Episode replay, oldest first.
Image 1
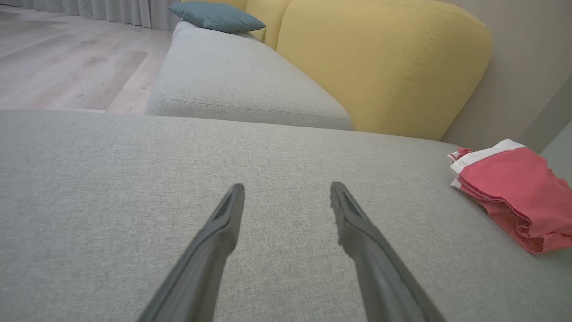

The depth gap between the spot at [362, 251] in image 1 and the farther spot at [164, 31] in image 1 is 110.1 inches.
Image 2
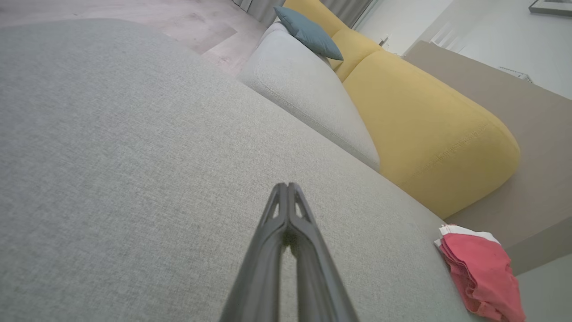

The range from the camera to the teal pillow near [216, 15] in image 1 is 52.7 inches.
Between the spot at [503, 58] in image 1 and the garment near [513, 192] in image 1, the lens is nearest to the garment near [513, 192] in image 1.
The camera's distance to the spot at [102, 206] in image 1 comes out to 6.7 inches.
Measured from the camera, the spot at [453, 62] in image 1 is 22.0 inches away.
